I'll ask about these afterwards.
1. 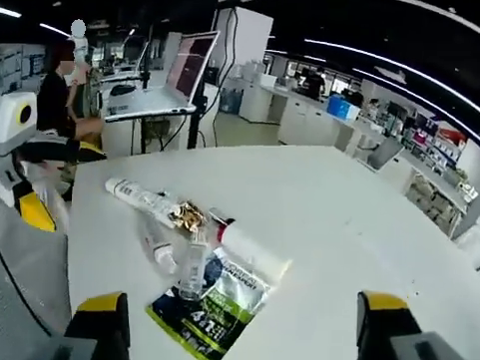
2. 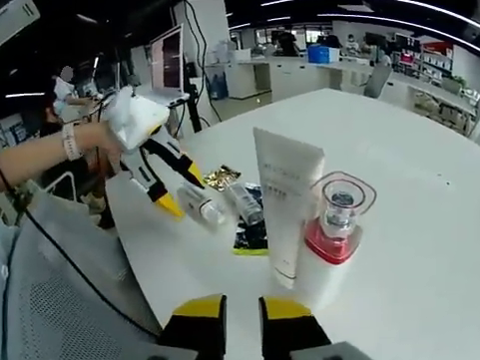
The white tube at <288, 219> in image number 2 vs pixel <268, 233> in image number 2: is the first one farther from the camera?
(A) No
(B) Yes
A
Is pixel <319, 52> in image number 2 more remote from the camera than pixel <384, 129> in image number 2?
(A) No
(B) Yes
B
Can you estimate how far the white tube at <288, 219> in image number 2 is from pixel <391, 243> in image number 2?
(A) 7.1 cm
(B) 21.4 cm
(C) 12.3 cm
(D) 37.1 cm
B
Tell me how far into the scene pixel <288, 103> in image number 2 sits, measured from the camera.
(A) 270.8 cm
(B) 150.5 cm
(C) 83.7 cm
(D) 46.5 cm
C
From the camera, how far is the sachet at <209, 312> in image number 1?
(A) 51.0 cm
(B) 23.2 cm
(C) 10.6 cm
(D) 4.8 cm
B
